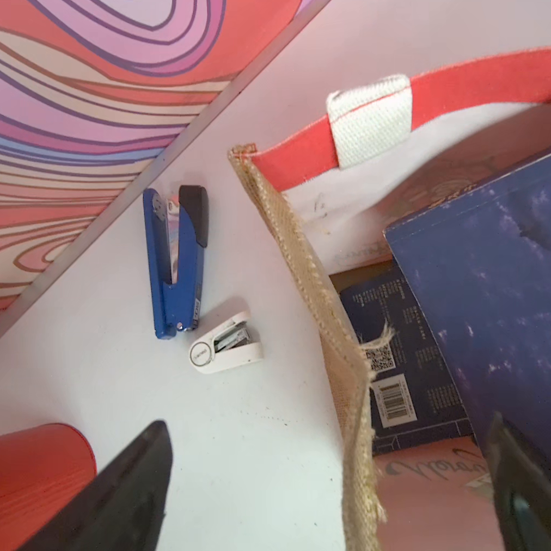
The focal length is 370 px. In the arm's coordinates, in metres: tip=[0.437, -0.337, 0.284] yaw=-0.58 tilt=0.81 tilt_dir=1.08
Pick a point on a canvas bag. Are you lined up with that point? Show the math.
Canvas bag: pixel (409, 138)
Going straight down, the gripper lands at: (353, 391)
Offset right in the picture ~ 0.037 m
Offset up in the picture ~ 0.121 m
Picture right, in the arm's axes = (cos(yaw), sin(yaw)) = (cos(-0.58), sin(-0.58)) = (0.836, -0.548)
Picture up, in the arm's axes = (-sin(yaw), cos(yaw)) = (0.548, 0.836)
Move = offset right * picture right + offset up * picture up = 0.037 * (0.836, -0.548) + 0.121 * (0.548, 0.836) = (0.097, 0.081) m
Target = tip + move = (0.437, -0.337) + (0.097, 0.081) = (0.534, -0.256) m
Length of the move = sqrt(0.097**2 + 0.081**2) = 0.126 m
Lined up (within 0.02 m)? 0.126 >= 0.02, so no
